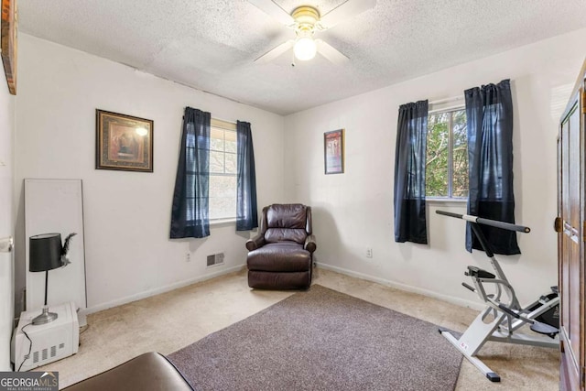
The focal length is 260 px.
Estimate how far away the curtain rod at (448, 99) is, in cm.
279.7
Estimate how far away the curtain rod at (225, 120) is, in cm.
372.8
